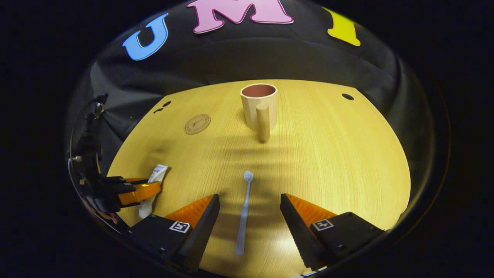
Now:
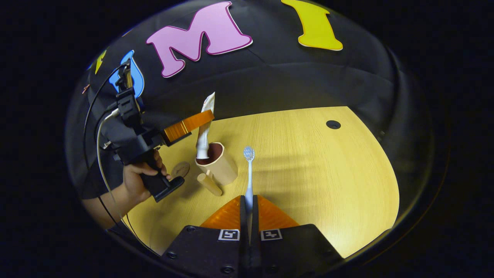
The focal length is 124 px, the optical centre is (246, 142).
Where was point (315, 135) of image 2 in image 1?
[336, 101]
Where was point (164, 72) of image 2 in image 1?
[197, 28]
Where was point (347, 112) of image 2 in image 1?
[356, 92]
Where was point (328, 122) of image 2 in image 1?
[343, 94]
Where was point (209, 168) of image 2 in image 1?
[264, 101]
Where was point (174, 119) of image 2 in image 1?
[187, 78]
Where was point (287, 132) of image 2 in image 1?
[312, 95]
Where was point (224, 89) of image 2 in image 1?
[255, 51]
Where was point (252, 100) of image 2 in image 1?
[278, 66]
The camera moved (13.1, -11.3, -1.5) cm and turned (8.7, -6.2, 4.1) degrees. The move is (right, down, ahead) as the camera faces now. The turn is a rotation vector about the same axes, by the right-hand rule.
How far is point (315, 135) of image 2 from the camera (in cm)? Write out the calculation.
In image 1: (336, 101)
Lens distortion: too large to triangulate
Estimated depth: about 33.0 cm
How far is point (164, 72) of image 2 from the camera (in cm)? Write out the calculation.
In image 1: (197, 28)
Lens distortion: too large to triangulate
Estimated depth: about 32.4 cm
